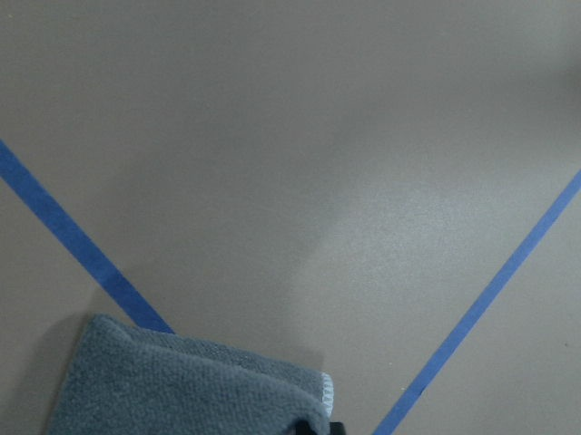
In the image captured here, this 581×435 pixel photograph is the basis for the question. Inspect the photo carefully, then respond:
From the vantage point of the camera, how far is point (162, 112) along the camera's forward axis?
21.0 centimetres

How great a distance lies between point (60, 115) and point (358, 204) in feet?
0.521

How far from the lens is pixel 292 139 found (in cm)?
23.4

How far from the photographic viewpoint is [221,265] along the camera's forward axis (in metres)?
0.214

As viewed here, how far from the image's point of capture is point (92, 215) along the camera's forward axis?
7.69 inches

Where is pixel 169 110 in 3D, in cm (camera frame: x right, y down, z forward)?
(-6.1, -5.5, 21.1)

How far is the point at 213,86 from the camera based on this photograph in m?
0.220

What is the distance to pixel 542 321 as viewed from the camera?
285mm

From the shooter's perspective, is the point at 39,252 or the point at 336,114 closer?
the point at 39,252

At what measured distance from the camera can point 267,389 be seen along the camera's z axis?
0.179 m

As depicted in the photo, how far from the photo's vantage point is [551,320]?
0.288 metres

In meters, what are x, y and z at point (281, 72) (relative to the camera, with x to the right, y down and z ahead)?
(-0.005, -0.081, 0.234)

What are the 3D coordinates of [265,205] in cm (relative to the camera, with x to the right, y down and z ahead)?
(-1.3, -0.7, 22.5)

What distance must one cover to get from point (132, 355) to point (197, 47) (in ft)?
0.508

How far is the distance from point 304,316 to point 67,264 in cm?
11.9

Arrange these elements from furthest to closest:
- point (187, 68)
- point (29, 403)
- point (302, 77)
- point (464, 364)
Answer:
point (464, 364), point (302, 77), point (187, 68), point (29, 403)

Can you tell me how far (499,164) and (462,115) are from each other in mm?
43

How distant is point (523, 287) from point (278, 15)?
0.233 meters

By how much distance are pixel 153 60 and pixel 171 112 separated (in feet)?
0.090

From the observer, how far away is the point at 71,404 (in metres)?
0.182

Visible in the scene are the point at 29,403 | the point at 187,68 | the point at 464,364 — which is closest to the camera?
the point at 29,403

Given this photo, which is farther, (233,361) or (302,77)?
(302,77)

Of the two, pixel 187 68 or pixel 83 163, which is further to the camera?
pixel 187 68
